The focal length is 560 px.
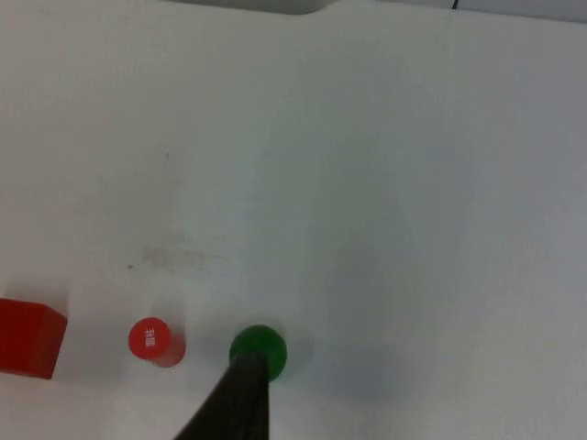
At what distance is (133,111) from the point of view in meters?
0.519

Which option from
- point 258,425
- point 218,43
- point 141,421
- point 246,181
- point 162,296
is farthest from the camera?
point 218,43

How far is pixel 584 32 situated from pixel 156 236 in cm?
46.1

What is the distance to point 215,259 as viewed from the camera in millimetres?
468

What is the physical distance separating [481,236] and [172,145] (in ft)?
0.928

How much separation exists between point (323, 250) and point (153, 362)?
0.164 meters

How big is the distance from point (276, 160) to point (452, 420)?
259mm

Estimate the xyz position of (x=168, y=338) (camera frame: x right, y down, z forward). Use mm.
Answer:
(-86, 71, 388)

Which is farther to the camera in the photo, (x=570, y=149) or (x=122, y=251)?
(x=570, y=149)

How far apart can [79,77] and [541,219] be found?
1.440 feet

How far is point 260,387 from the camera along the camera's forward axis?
9.5 cm

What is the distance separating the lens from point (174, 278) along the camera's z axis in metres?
0.462

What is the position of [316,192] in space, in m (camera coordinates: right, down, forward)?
(0.022, -0.039, 0.492)

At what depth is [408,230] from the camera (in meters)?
0.480

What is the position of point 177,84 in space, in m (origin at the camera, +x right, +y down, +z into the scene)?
(-0.108, -0.143, 0.530)

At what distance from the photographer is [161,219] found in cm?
48.1

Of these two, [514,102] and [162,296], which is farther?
[514,102]

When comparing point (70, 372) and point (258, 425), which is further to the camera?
point (70, 372)

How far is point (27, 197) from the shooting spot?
486 mm

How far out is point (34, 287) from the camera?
458 millimetres

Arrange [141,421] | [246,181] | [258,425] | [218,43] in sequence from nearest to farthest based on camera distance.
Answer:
[258,425]
[141,421]
[246,181]
[218,43]

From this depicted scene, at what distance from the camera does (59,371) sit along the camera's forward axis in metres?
0.434

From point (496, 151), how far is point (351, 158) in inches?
5.17
